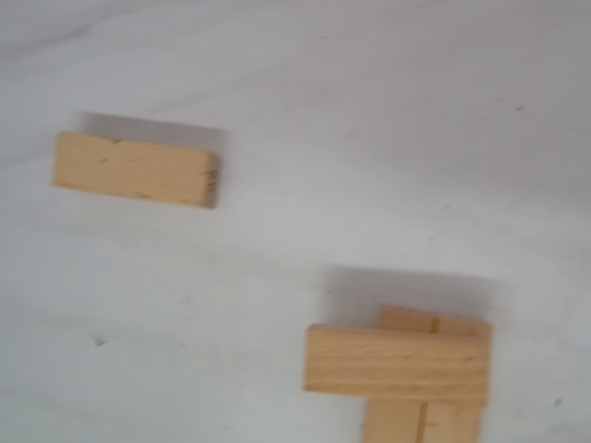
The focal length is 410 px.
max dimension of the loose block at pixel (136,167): 3.1 inches
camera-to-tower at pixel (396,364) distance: 6.6 inches
